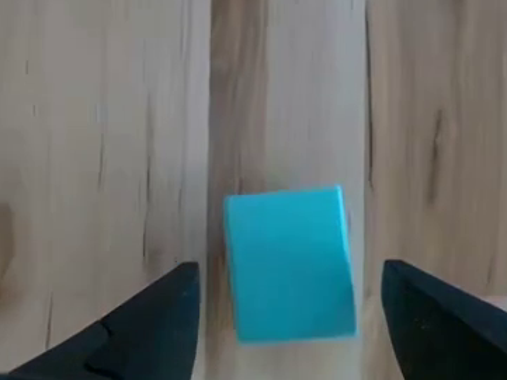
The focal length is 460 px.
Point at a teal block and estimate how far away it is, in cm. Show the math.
Pixel: (285, 262)
Edges: (283, 190), (297, 340)
Apparent size = √((297 − 283)² + (340 − 190)²) = 151 px
Physical size ≈ 3.7 cm
Depth = focal length × physical size ÷ apparent size = 460 × 3.7 ÷ 151 = 11.3 cm
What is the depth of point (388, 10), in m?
0.133
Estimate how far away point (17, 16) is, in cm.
14.0
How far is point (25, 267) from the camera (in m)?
0.139
